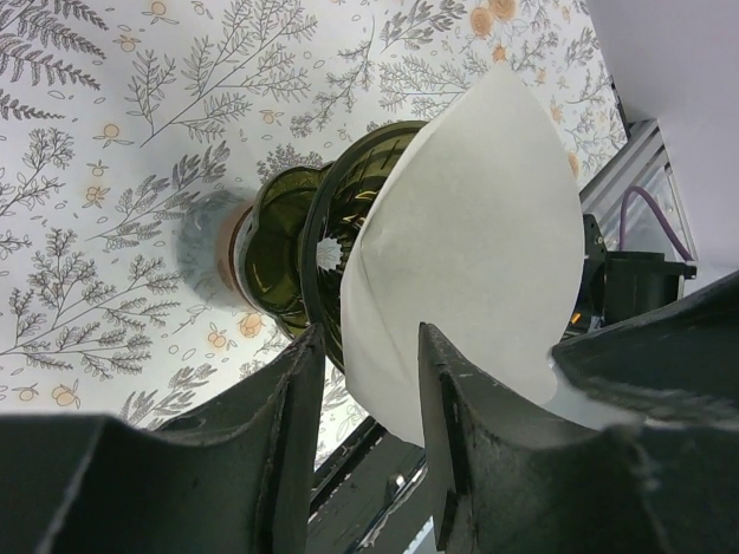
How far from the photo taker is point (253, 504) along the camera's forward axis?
62mm

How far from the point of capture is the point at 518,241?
173 mm

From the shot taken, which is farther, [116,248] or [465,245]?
[116,248]

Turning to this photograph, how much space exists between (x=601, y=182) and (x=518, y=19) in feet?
0.757

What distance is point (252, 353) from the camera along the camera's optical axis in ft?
1.178

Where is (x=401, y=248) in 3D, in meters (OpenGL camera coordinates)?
(0.011, 0.010, -0.158)

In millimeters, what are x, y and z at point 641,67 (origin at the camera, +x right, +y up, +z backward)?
(355, 273, -592)

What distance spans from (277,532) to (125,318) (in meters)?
0.276

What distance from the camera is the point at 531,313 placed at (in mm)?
173

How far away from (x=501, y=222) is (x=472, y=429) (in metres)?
0.112

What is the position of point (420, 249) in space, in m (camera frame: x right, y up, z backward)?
(0.018, 0.009, -0.161)

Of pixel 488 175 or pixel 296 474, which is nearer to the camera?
pixel 296 474

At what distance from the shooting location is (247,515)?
6.1 cm

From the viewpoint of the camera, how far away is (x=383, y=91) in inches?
15.83

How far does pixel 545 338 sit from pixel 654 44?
0.581 meters

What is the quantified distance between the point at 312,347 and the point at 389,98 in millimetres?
335

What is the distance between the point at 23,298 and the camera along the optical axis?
279 mm

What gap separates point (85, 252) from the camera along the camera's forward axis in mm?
294

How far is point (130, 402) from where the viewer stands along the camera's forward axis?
1.035ft

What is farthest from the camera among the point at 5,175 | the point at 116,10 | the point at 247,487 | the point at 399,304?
the point at 116,10

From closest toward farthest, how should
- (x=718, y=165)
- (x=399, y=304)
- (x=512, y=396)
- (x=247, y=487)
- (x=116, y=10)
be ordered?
(x=247, y=487) < (x=512, y=396) < (x=399, y=304) < (x=116, y=10) < (x=718, y=165)

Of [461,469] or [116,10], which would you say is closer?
[461,469]

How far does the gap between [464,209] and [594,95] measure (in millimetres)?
513
